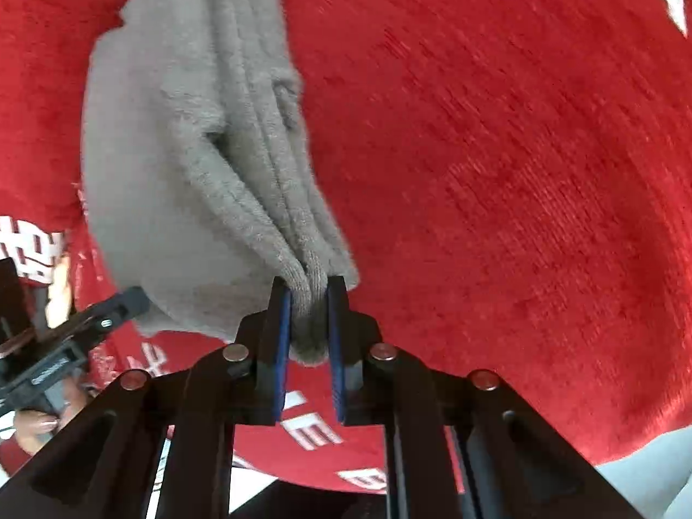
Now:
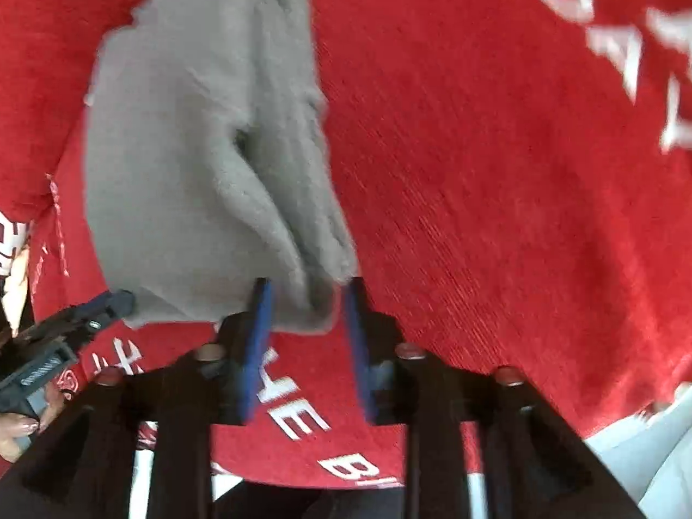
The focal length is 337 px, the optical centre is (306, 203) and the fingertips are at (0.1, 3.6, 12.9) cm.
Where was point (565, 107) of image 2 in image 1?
[597, 56]
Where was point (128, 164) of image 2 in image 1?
[121, 173]
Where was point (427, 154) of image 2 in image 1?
[427, 129]
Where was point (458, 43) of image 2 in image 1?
out of view
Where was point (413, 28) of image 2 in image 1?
out of view
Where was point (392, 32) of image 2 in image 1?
out of view
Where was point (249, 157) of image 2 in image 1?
[228, 157]
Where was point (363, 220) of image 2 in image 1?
[361, 212]
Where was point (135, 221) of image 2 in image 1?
[135, 228]
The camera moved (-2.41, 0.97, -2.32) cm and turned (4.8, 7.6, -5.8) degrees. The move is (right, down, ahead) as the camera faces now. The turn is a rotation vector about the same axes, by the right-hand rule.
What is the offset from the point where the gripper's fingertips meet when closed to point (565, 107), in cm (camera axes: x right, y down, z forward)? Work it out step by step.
In image 1: (597, 56)
Lens distortion: too large to triangulate
Depth ~ 11.6 cm
Right of the camera ~ 11.9 cm
Down from the camera ~ -4.5 cm
From the fingertips = (right, down, depth) - fingertips = (11.9, -4.5, 11.6) - (0.1, 3.6, 12.9) = (11.8, -8.1, -1.3) cm
Is that point where the fingertips would close? no
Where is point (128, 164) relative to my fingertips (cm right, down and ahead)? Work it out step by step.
In image 1: (121, 173)
Lens distortion: noticeable, but triangulation still works here
Corrected for the turn = (121, 173) rotated by (-4.8, -7.6, 5.8) degrees = (62, 178)
Parallax in x = 62 - 128 = -66 px
Pixels from centre = 62 - 306 = -244 px
Depth = (focal length * move right - pixels from centre * move ahead) / parallax = (337 * (-2.41) - (-244) * (-2.32)) / (-66) = (-812.17 - 566.08) / (-66) = -1378.25 / (-66) = 20.9 cm
Right of the camera ~ -12.4 cm
Down from the camera ~ -2.7 cm
From the fingertips = (right, down, depth) - fingertips = (-12.4, -2.7, 20.9) - (0.1, 3.6, 12.9) = (-12.5, -6.3, 8.0) cm
Is that point where the fingertips would close? no
